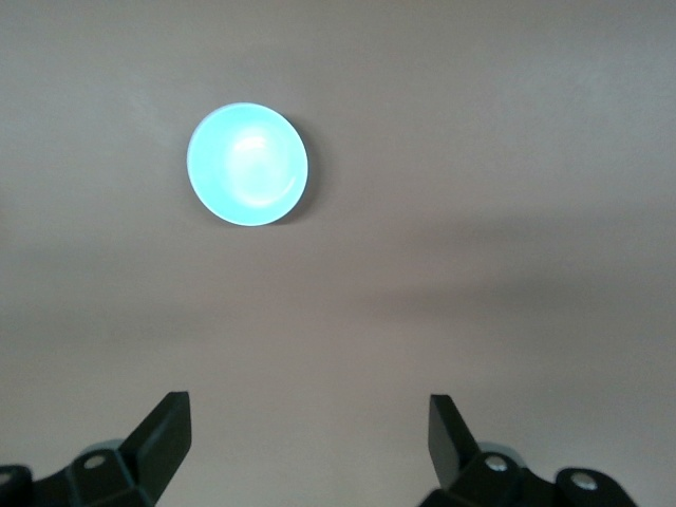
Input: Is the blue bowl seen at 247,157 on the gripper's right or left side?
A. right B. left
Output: B
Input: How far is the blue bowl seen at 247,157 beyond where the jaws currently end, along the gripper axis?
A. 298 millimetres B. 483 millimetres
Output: A
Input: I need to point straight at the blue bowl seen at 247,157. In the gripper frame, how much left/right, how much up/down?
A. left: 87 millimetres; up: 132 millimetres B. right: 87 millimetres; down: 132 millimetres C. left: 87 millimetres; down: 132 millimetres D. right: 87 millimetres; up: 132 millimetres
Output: A
